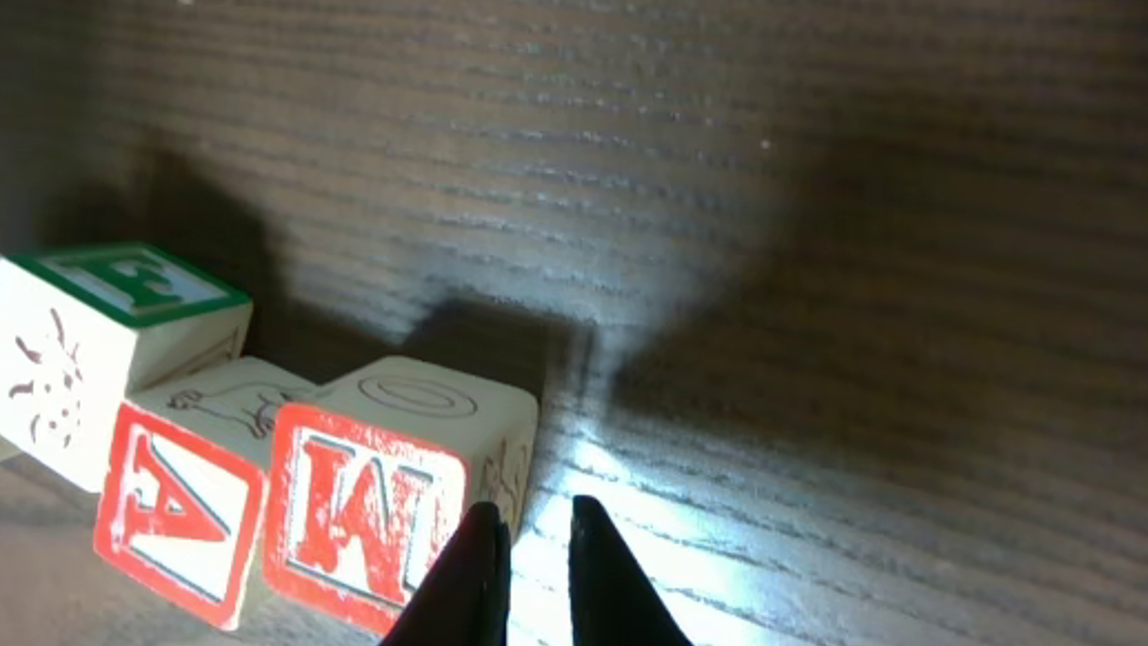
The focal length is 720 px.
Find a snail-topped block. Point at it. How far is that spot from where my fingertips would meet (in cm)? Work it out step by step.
Where the fingertips would meet: pixel (520, 561), depth ≈ 9.5 cm
Snail-topped block: pixel (112, 320), depth ≈ 10.9 cm
Ahead = object depth - fingertip depth = 10.9 - 9.5 = 1.4 cm
Right of the fingertips ≈ -6.2 cm
Down from the fingertips ≈ -3.1 cm
Straight-line distance = √(ahead² + right² + down²) = √(1.4² + (-6.2)² + (-3.1)²) = 7.1 cm
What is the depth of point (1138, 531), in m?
0.094
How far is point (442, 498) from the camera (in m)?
0.094
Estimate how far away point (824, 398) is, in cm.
10.5
